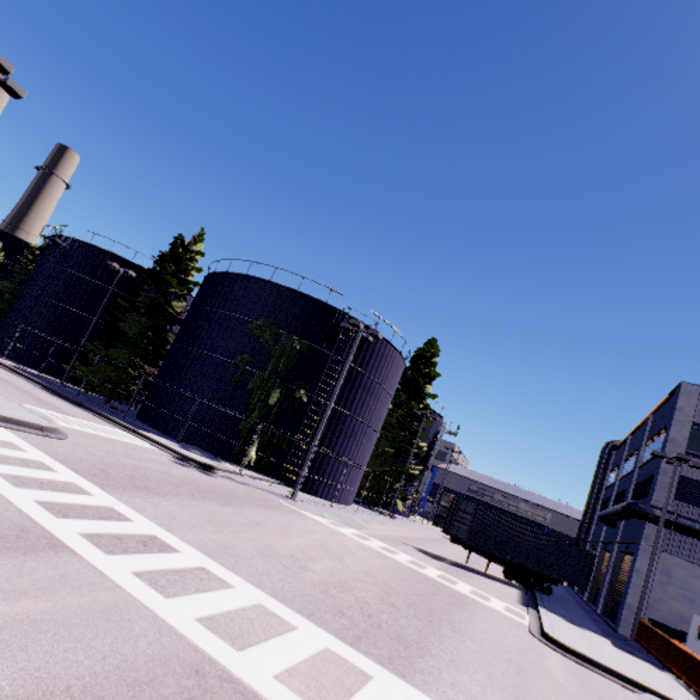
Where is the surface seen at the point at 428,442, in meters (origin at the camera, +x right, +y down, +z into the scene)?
(8.66, 10.53, 51.37)

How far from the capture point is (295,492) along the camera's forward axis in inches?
914

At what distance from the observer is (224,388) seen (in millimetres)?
28896

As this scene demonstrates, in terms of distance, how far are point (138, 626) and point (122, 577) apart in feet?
4.49

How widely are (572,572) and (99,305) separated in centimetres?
4232

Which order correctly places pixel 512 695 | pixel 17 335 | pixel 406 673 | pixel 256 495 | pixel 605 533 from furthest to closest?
pixel 605 533 → pixel 17 335 → pixel 256 495 → pixel 512 695 → pixel 406 673

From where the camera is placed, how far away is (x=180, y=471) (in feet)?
58.5

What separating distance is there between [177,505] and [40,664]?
27.9 feet

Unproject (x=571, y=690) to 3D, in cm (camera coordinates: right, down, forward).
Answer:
(514, 800, 1053)

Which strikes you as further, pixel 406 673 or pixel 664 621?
pixel 664 621

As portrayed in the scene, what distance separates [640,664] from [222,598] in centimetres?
1776

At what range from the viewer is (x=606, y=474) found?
4877 centimetres

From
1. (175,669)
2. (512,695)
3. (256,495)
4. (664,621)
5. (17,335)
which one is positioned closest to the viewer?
(175,669)

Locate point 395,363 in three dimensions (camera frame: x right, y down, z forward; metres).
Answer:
(3.37, 1.07, 34.89)

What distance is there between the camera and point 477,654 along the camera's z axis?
401 inches

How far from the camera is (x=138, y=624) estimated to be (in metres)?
5.29

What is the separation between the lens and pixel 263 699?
490cm

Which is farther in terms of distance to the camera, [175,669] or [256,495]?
[256,495]

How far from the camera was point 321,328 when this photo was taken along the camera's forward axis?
3041 cm

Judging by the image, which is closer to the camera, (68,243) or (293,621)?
(293,621)

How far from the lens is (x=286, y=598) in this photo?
8467 millimetres

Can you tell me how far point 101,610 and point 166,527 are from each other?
4577mm

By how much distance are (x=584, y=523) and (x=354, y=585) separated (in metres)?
44.0
